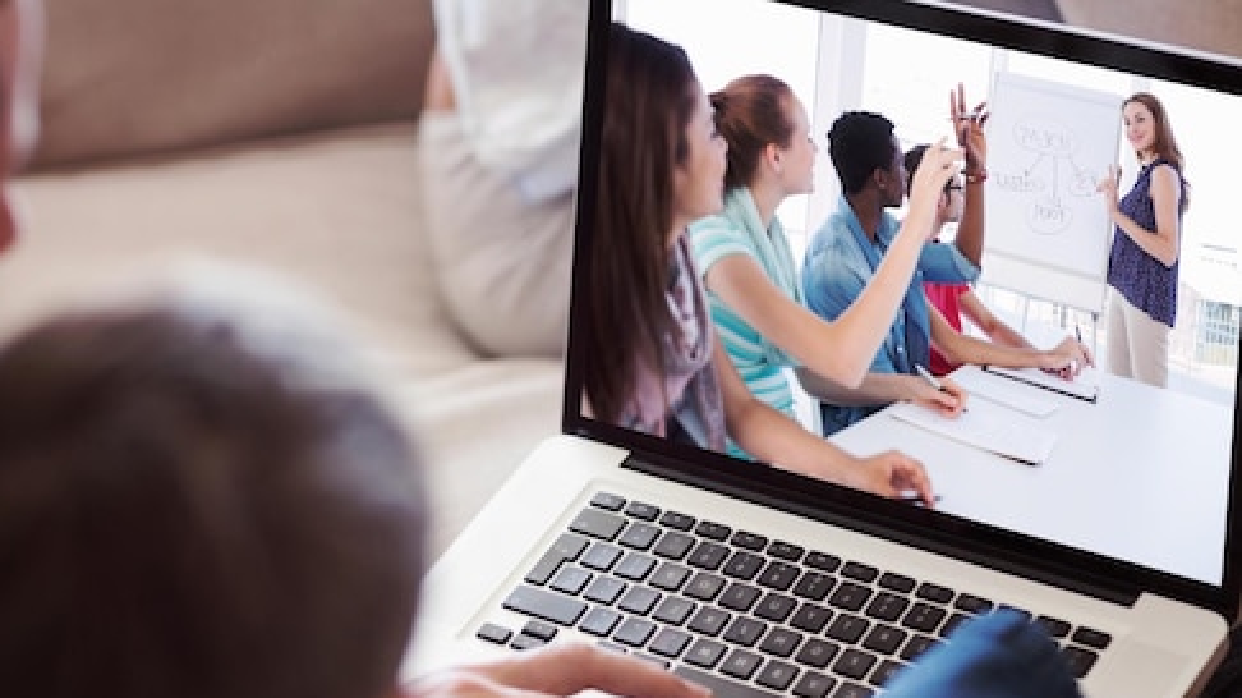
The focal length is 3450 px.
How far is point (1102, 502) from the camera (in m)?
1.636
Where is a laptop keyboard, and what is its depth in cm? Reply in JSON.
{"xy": [744, 612], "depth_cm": 165.9}
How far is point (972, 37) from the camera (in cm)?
160.0
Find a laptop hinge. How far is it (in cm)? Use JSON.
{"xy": [918, 530], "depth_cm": 168.8}
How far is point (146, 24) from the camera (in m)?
2.056
